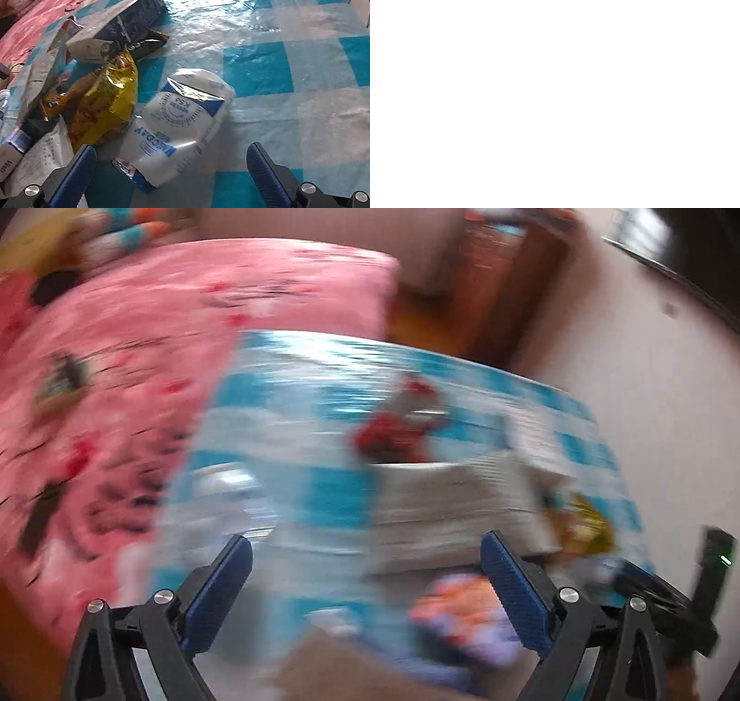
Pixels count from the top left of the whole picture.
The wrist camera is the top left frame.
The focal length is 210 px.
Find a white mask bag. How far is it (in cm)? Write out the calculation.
Pixel: (185, 123)
Edge pixels: (146, 104), (201, 152)
Size in pixels = √((201 − 146)² + (152 − 104)²) = 73 px
True size ≈ 5.0 cm
Depth = focal length × true size / size in pixels = 210 × 5.0 / 73 = 14.4 cm
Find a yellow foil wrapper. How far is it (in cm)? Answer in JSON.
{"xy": [106, 103], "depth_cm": 15.1}
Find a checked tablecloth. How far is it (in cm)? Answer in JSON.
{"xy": [324, 103], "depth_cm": 12.7}
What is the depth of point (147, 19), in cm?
24.7
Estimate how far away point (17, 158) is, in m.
0.16
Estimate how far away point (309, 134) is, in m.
0.12
